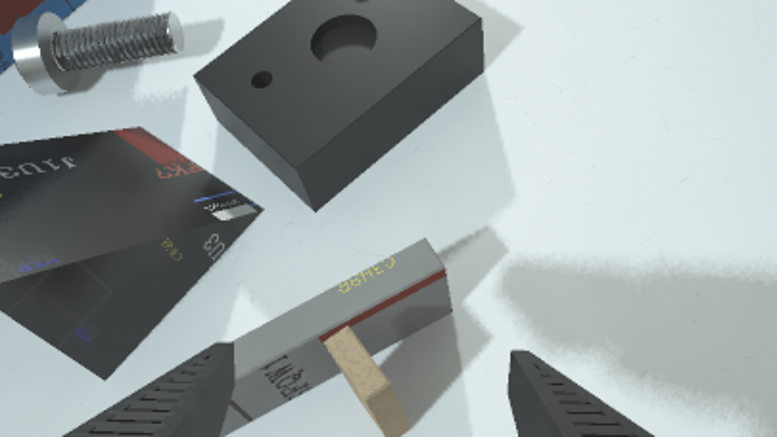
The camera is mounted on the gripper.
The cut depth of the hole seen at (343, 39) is 6 mm.
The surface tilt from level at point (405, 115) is 90°.
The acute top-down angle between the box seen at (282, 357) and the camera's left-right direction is 28°.
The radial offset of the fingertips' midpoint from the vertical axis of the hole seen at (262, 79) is 168 mm.
